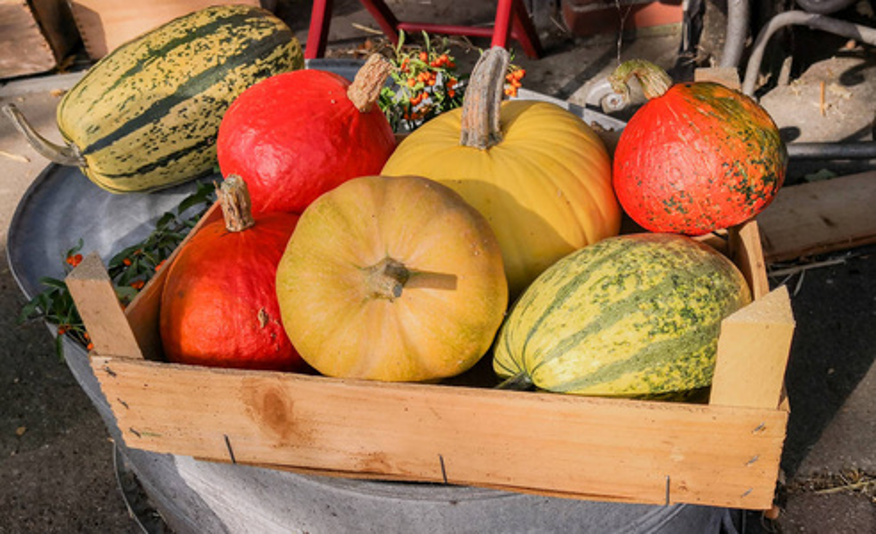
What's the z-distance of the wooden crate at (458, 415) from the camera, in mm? 915mm
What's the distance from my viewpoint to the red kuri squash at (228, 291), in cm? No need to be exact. 100cm
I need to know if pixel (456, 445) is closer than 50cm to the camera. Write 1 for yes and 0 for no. 0
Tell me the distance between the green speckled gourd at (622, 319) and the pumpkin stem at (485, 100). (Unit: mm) 225mm
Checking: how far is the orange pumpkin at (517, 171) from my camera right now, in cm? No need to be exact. 102cm
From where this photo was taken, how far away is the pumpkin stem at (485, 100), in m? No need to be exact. 1.03m
